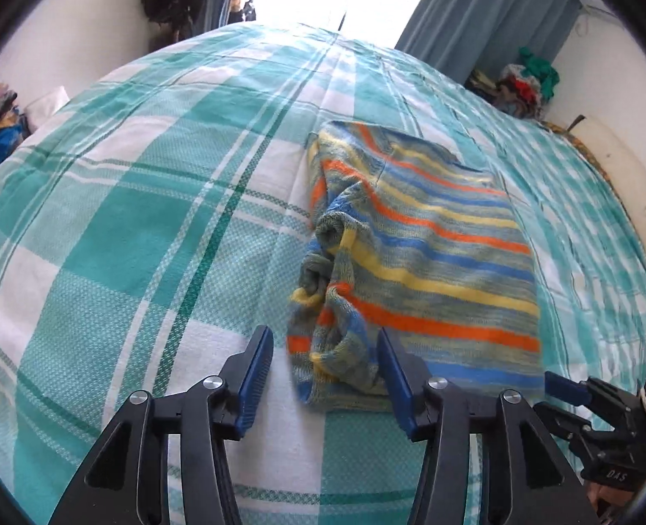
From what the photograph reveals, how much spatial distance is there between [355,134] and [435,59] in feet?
6.767

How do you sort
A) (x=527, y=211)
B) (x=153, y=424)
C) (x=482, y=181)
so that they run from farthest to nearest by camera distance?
(x=527, y=211) > (x=482, y=181) > (x=153, y=424)

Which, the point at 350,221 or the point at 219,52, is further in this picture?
the point at 219,52

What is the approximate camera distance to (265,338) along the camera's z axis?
10.7 centimetres

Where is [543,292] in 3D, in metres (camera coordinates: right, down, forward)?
(0.245, 0.032, 0.212)

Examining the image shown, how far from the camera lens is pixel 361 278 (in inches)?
5.21

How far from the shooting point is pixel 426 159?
0.251m

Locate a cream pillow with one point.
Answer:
(618,154)

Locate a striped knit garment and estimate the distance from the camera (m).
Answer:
[424,264], 0.152 m

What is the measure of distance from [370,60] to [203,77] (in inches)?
21.88

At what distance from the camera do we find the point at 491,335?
130 mm

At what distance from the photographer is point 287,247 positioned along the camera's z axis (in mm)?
157

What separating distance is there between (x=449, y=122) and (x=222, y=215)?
49.0cm

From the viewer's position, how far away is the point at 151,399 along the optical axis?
0.063m

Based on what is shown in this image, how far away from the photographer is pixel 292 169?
0.656 feet

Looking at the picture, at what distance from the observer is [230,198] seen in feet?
0.546

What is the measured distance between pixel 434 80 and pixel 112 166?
1.094 metres

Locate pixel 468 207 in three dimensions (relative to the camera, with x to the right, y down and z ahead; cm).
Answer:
(12.9, -4.9, 20.2)

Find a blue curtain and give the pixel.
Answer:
(487, 23)

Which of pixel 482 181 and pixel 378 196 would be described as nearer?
pixel 378 196
